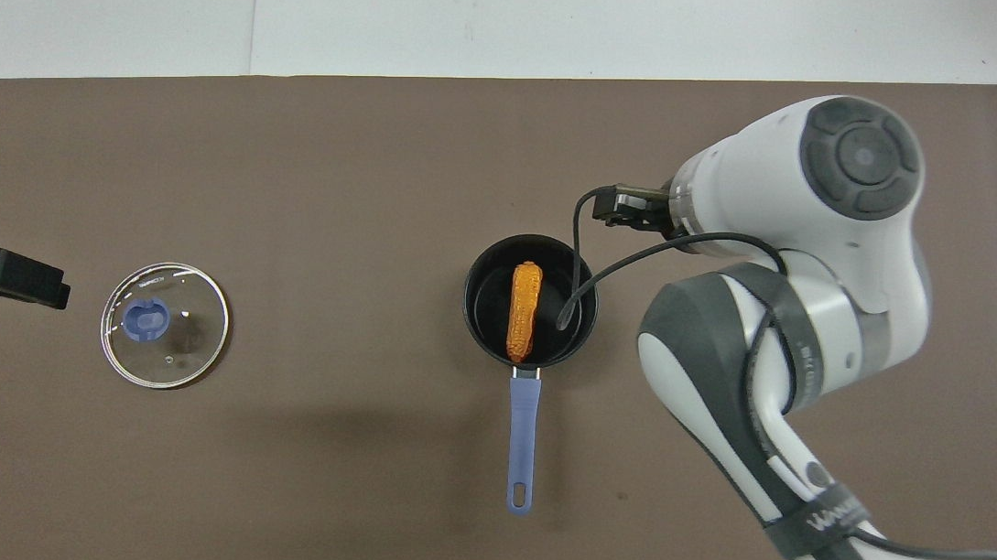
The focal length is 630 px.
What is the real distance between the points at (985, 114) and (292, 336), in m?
1.06
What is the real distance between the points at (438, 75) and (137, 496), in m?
0.72
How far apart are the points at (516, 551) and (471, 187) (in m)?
0.51
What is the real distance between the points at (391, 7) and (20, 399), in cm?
76.2
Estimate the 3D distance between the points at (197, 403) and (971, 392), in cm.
107.2
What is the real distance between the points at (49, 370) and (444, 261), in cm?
55.9
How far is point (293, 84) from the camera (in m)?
0.92
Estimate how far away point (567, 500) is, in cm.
85.1
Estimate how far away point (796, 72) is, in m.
0.94
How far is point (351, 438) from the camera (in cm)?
85.7
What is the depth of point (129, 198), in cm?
89.8
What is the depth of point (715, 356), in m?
0.37
